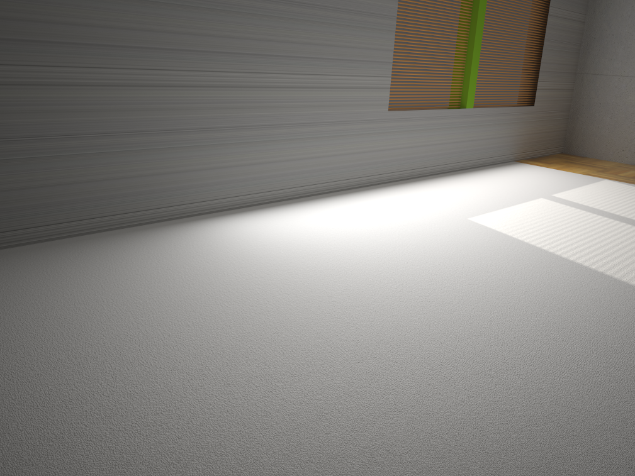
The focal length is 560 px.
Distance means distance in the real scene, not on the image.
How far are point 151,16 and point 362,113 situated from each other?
2.01m

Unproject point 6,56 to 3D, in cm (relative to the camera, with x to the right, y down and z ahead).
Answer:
(-155, -91, 272)

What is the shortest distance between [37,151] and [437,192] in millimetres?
3190

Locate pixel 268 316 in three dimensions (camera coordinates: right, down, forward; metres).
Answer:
(-0.21, 0.34, 2.44)

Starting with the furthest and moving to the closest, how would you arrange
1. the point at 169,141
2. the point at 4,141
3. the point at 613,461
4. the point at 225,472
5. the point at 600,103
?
the point at 600,103 → the point at 169,141 → the point at 4,141 → the point at 613,461 → the point at 225,472

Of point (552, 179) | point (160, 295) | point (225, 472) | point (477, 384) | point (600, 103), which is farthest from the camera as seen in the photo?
point (600, 103)

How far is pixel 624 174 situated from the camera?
6.33 metres

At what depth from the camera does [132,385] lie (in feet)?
6.26

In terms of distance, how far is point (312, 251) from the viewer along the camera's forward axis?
128 inches

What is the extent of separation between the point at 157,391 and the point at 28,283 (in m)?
1.12

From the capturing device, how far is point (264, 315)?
2.45 meters

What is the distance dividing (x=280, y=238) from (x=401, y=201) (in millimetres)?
1421

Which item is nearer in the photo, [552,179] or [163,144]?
[163,144]

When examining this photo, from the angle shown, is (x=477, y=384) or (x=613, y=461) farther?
(x=477, y=384)

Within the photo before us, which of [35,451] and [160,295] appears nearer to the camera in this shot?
[35,451]

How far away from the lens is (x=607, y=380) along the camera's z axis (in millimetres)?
2123

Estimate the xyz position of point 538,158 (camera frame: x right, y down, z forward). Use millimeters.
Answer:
(2817, -1011, 7030)

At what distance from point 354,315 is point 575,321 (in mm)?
1019

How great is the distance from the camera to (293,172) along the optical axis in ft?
14.0

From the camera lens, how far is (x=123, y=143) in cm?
326

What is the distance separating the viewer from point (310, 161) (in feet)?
14.3

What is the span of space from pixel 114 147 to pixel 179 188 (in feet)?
1.72

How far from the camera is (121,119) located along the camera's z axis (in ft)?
10.5
